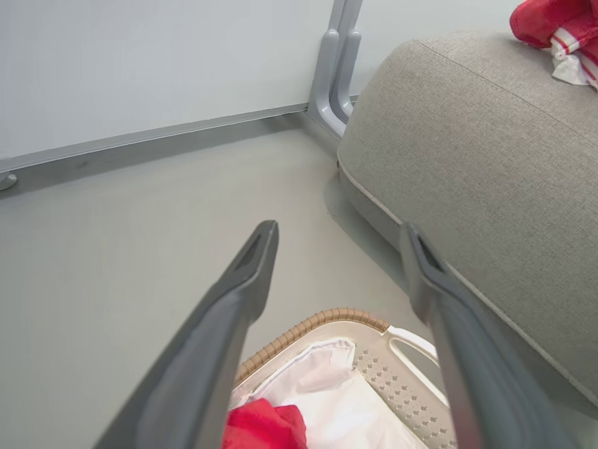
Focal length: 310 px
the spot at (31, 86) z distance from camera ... 0.382 meters.
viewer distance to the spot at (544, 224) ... 0.280 meters.
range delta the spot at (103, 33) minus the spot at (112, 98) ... -0.064 meters.
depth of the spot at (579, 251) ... 0.263 meters.
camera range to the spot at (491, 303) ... 0.341 meters.
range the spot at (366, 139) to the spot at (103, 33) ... 0.358 meters.
